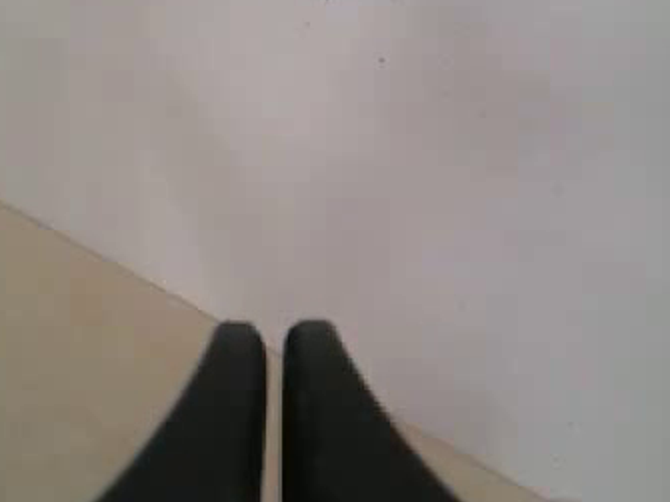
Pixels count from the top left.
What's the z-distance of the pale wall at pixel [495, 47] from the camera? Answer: 0.714 m
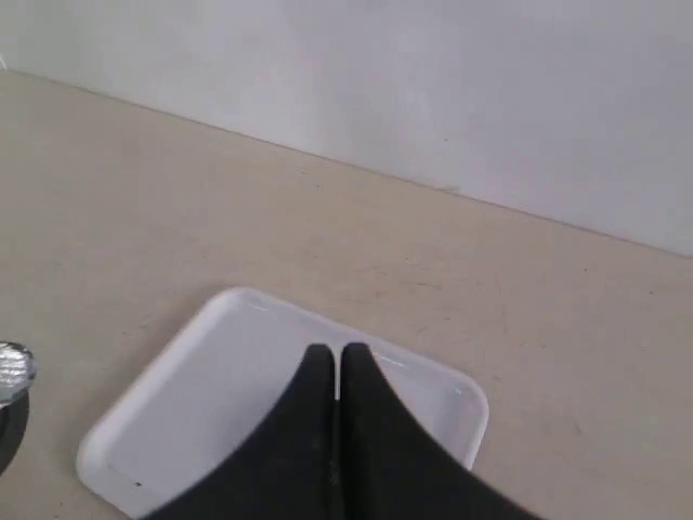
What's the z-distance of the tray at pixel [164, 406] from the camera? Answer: 0.433 m
